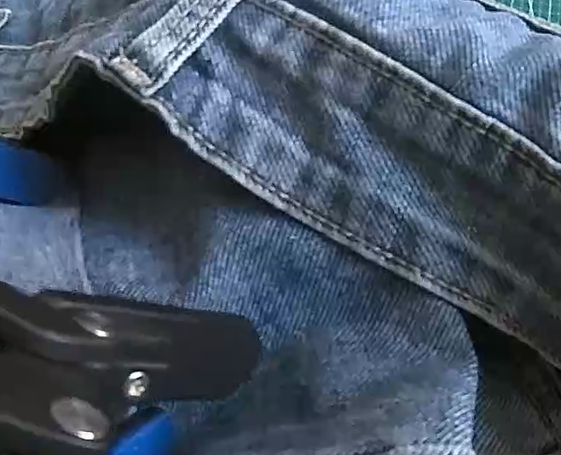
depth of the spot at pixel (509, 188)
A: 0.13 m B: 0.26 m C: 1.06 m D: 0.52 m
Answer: A
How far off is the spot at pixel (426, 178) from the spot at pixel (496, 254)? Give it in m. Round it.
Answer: 0.02 m
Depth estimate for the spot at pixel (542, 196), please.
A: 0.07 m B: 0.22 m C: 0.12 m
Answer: C
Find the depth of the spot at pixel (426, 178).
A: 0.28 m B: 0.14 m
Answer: B
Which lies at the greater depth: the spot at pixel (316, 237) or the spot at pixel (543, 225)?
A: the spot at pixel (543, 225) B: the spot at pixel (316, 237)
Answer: B
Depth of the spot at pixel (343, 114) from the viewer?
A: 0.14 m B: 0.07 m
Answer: A
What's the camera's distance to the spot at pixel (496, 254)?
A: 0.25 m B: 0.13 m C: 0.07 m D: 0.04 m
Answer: B
